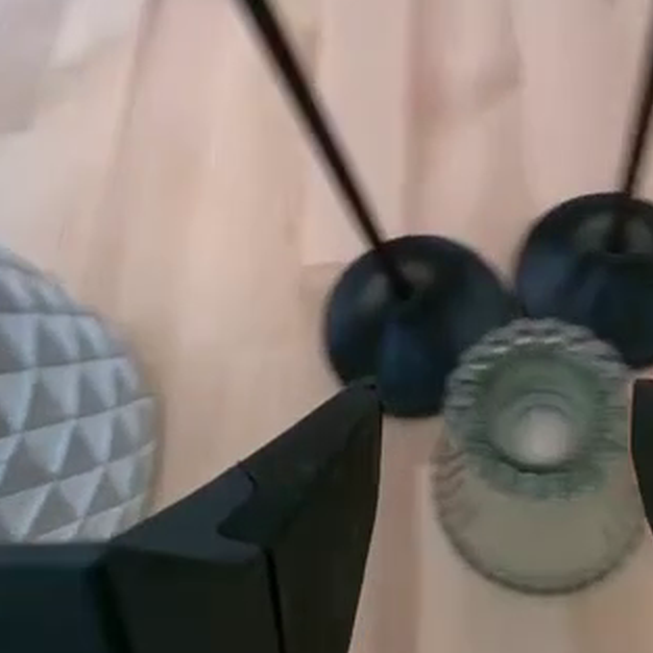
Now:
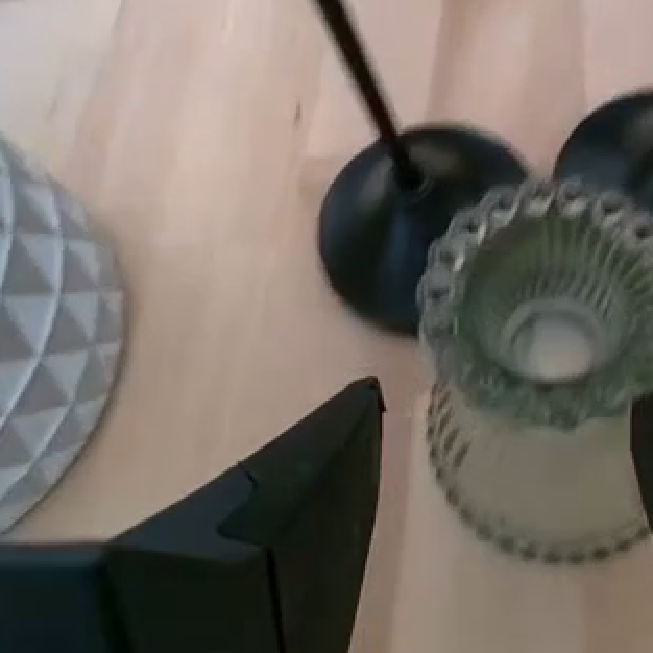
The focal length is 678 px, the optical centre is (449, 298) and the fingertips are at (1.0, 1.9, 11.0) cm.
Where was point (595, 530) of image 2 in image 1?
[578, 569]
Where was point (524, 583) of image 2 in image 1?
[523, 611]
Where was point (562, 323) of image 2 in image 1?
[544, 414]
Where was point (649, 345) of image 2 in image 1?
[609, 437]
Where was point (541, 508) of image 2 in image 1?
[534, 555]
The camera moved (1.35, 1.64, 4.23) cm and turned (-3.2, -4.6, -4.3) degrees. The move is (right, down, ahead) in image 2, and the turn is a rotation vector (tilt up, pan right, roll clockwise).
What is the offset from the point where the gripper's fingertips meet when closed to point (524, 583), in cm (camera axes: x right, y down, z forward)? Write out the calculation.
Match in image 1: (523, 611)
Lens distortion: small
Without the rotation = (523, 611) rotated by (3.2, 4.6, 4.3) degrees = (554, 576)
Parallax in x = 554 - 524 = 30 px
Pixels from centre = 554 - 449 = 105 px
Depth = (focal length * move right - pixels from centre * move ahead) / parallax = (678 * 1.35 - 105 * 4.23) / 30 = (915.3 - 444.15) / 30 = 471.15 / 30 = 15.7 cm
Right of the camera = (x - centre x) * depth / focal length = (524 - 449) * 15.7 / 678 = 1.7 cm
Down from the camera = (y - centre y) * depth / focal length = (583 - 298) * 15.7 / 678 = 6.6 cm
From the fingertips = (right, down, depth) - fingertips = (1.7, 6.6, 15.7) - (1.0, 1.9, 11.0) = (0.7, 4.7, 4.7) cm
If I closed now, would that point be between the fingertips? no
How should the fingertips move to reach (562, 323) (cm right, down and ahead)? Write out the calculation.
Match in image 1: (544, 414)
Lens distortion: small
Without the rotation = (544, 414) rotated by (3.2, 4.6, 4.3) degrees = (592, 386)
Parallax in y = 386 - 323 = 63 px
Pixels from centre = 386 - 298 = 88 px
Depth = (focal length * move down - pixels from centre * move ahead) / parallax = (678 * 1.64 - 88 * 4.23) / 63 = (1111.92 - 372.24) / 63 = 739.68 / 63 = 11.7 cm
Right of the camera = (x - centre x) * depth / focal length = (562 - 449) * 11.7 / 678 = 1.9 cm
Down from the camera = (y - centre y) * depth / focal length = (323 - 298) * 11.7 / 678 = 0.4 cm
From the fingertips = (right, down, depth) - fingertips = (1.9, 0.4, 11.7) - (1.0, 1.9, 11.0) = (0.9, -1.5, 0.7) cm
If I closed now, would that point be between the fingertips? maybe
